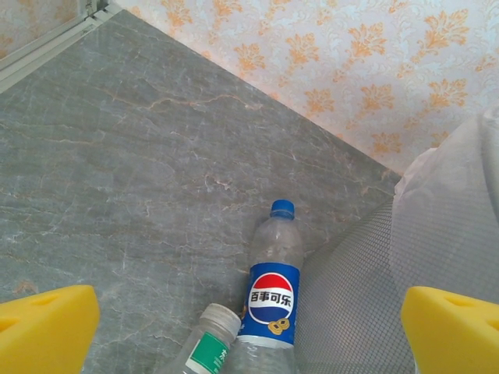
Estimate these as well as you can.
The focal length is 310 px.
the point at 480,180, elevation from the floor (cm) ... 27.0
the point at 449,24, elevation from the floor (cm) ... 22.9
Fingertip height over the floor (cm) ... 26.2
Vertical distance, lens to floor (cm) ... 35.3
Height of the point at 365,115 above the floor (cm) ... 6.0
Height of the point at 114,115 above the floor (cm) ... 0.0
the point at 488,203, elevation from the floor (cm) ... 27.0
